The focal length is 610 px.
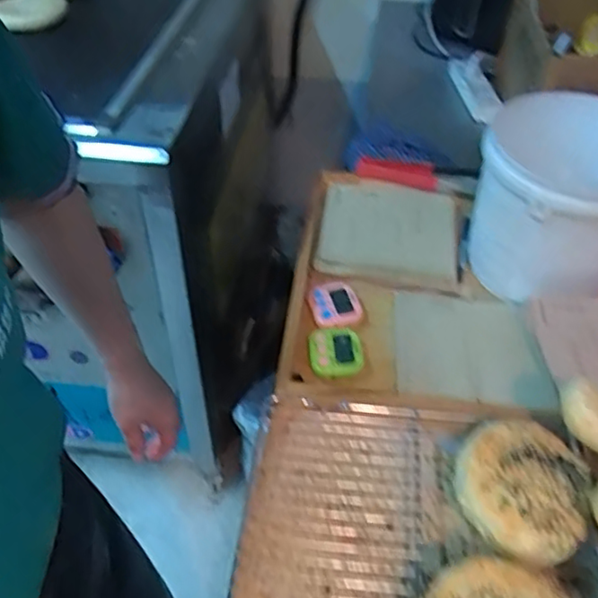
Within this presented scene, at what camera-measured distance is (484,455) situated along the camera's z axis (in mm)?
524

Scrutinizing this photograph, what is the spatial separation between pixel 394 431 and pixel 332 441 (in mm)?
62

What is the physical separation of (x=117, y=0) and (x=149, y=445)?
39.46 inches

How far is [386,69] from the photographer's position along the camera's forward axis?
152.2cm

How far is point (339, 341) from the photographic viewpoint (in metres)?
0.705

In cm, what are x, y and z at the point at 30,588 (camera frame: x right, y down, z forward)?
(-14.6, 15.7, 33.1)

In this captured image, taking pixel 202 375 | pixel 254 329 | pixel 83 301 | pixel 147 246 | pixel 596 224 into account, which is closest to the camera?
pixel 83 301

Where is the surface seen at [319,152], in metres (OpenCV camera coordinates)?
(0.060, -0.438, 1.822)

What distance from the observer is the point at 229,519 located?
142.3 cm

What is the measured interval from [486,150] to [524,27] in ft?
1.507

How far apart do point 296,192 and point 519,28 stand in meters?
0.921

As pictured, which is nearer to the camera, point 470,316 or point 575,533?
point 575,533

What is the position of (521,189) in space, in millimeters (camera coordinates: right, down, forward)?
(244, -120, 670)

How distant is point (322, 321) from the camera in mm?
738

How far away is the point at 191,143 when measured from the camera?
42.46 inches

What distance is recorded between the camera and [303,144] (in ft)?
6.180

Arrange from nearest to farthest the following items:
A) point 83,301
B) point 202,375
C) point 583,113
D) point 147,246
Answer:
point 83,301 < point 583,113 < point 147,246 < point 202,375

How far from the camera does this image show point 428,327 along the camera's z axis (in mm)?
748

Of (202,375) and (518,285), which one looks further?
(202,375)

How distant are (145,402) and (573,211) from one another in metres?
0.490

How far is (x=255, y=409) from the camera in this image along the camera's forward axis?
1.213 m

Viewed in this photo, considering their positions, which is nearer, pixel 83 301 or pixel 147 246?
pixel 83 301

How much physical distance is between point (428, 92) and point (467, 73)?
0.105 meters
